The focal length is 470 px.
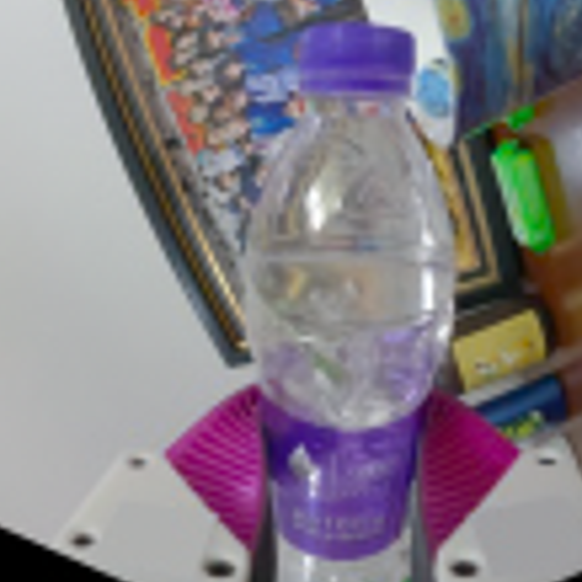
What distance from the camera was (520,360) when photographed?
1.299ft

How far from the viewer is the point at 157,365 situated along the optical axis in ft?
2.082

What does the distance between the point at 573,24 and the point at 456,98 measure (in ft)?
0.128

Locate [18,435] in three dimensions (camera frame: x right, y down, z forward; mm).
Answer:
(-516, 295, 736)

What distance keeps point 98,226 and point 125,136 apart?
154mm

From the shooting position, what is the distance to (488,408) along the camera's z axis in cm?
44.3

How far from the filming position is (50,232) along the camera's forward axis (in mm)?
546

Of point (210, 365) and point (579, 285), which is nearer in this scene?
point (579, 285)

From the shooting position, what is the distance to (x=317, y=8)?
13.69 inches

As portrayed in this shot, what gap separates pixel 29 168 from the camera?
19.94 inches

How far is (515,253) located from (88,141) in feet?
1.585

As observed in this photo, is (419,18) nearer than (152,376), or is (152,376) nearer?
(419,18)

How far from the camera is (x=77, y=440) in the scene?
0.727 meters

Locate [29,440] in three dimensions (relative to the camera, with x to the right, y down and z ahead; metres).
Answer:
(-0.494, 0.302, 0.741)

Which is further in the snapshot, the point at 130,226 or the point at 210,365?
the point at 210,365

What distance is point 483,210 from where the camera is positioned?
1.314 ft

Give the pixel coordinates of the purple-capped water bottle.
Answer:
(349, 242)

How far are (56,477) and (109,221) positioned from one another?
0.587 metres
